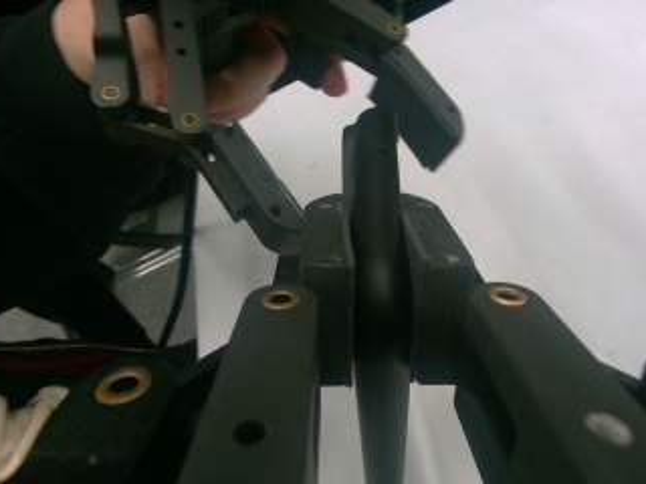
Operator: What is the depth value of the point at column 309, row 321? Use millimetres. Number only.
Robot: 69
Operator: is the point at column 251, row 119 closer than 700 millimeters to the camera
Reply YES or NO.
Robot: YES
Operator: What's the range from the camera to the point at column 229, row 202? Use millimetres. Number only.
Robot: 129
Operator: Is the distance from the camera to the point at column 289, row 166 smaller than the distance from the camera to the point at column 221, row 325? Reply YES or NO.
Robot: NO
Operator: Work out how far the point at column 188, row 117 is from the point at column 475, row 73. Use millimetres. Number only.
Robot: 340
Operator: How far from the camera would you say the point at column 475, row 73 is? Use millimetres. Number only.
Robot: 393
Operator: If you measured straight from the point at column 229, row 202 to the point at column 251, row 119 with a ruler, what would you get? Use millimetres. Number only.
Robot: 388
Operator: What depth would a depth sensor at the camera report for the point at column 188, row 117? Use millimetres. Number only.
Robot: 128
